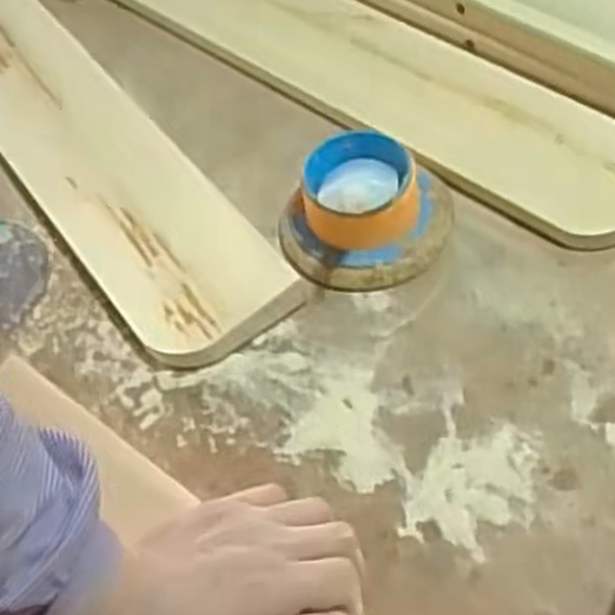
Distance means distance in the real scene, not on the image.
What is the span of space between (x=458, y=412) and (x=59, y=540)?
23.4 cm

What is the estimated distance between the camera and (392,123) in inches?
25.90

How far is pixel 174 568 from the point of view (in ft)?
1.49

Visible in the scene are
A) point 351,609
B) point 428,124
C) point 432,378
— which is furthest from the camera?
point 428,124

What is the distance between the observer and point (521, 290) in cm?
57.3

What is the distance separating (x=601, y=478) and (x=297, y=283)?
0.22 meters

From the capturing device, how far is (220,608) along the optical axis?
0.43 m

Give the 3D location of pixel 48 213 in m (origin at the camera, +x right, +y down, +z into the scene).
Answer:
(-0.179, -0.066, 0.664)

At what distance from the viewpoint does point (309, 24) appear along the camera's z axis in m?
0.73

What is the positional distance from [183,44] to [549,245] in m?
0.35

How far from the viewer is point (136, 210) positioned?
63.2 cm

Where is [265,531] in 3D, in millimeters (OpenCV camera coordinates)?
(-19, 108, 462)

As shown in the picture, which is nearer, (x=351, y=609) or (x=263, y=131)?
(x=351, y=609)

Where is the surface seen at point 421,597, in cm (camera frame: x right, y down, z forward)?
(5.9, 14.9, 48.6)

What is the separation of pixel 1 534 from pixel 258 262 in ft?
0.79

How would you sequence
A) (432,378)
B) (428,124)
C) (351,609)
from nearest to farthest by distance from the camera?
(351,609) < (432,378) < (428,124)

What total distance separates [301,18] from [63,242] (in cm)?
25.8

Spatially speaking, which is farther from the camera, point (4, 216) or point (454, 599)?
point (4, 216)

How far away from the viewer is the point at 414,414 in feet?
1.79

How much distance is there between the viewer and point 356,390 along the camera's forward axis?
559 millimetres

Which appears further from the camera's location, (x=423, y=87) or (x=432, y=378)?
(x=423, y=87)

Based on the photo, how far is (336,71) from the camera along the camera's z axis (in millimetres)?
694

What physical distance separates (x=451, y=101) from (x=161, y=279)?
0.791ft
